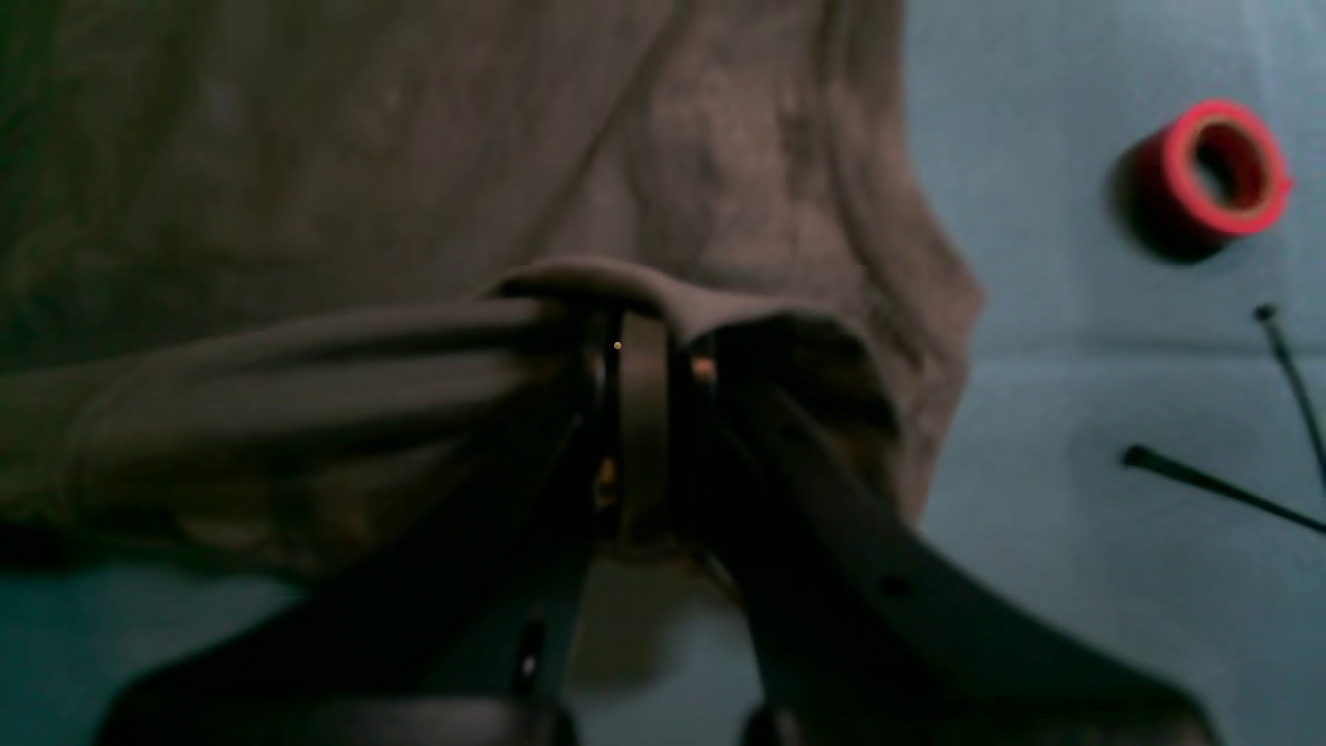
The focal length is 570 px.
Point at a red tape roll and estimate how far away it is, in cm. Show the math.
Position in the image: (1217, 127)
Endpoints: (1174, 122), (1251, 234)
Size in the image = sqrt((1251 - 1174)^2 + (234 - 122)^2) = 136 px
Actual size: about 4.4 cm
Depth = focal length * actual size / size in the image = 570 * 4.4 / 136 = 18.4 cm
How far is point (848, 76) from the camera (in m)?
0.193
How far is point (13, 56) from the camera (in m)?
0.192
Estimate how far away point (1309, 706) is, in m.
0.179
